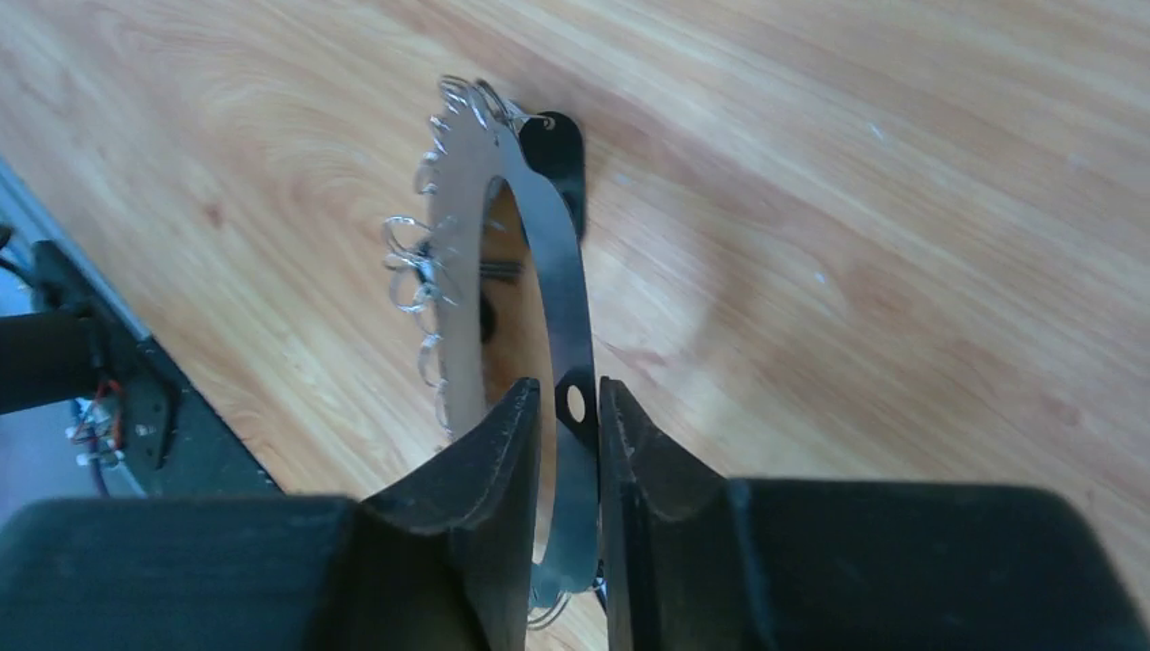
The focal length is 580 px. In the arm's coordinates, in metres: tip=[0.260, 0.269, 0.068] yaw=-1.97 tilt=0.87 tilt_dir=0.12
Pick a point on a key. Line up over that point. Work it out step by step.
Key: at (556, 148)
Spot straight below the gripper: (638, 353)
Gap right in the image ≈ -0.026 m
Gap up in the image ≈ 0.067 m
Image right, in the arm's axes = (cos(yaw), sin(yaw)) = (cos(-1.97), sin(-1.97)) = (-0.389, -0.921)
Image up, in the arm's axes = (-sin(yaw), cos(yaw)) = (0.921, -0.389)
Move = gap right × image right + gap up × image up = -0.026 × (-0.389, -0.921) + 0.067 × (0.921, -0.389) = (0.072, -0.002) m
Goal = tip + move = (0.260, 0.269) + (0.072, -0.002) = (0.332, 0.267) m
Distance to move = √(0.072² + (-0.002)²) = 0.072 m
Lined up to begin with (within 0.02 m)? 0.072 ≥ 0.02, so no
